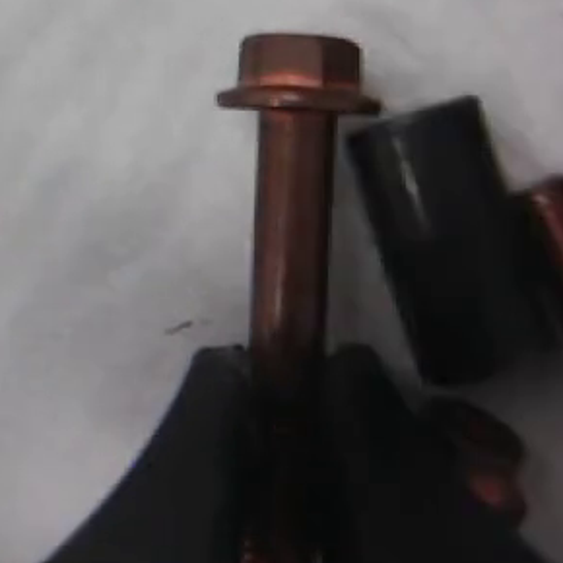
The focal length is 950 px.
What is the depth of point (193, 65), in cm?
13.2
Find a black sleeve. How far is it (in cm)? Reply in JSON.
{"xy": [441, 243], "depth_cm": 11.6}
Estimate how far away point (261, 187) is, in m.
0.109
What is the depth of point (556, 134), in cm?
12.5
